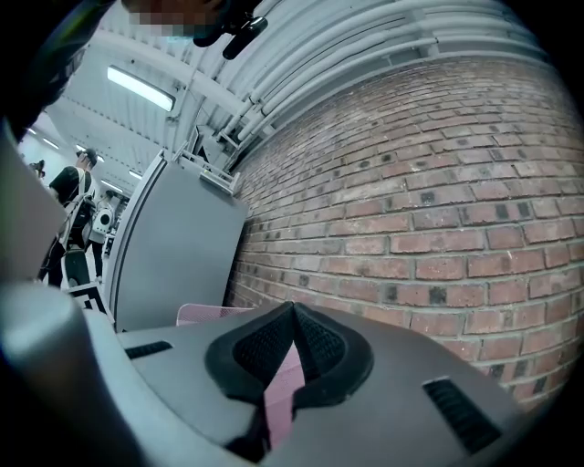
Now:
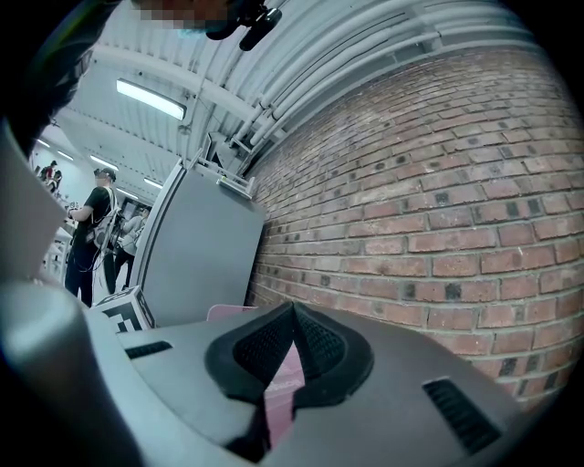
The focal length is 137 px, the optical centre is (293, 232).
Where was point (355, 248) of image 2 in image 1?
[335, 247]
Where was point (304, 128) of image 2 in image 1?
[293, 125]
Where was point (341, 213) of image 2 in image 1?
[323, 211]
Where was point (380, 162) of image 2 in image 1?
[364, 160]
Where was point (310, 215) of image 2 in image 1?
[292, 213]
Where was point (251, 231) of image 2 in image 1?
[231, 227]
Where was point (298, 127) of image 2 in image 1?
[287, 124]
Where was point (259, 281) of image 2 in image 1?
[239, 280]
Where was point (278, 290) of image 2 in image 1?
[257, 289]
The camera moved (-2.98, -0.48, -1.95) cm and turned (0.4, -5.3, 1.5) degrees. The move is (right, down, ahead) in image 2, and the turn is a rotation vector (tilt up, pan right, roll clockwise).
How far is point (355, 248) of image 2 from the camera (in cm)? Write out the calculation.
Same point in image 1: (335, 247)
Lens distortion: small
Without the rotation = (335, 247) rotated by (-0.4, 5.3, -1.5) degrees = (350, 247)
Parallax in x = 350 - 355 = -5 px, too small to triangulate
Depth by eye ≈ 40.9 cm
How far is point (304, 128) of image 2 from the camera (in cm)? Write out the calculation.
Same point in image 1: (293, 125)
Lens distortion: too large to triangulate
Depth by eye ≈ 108.9 cm
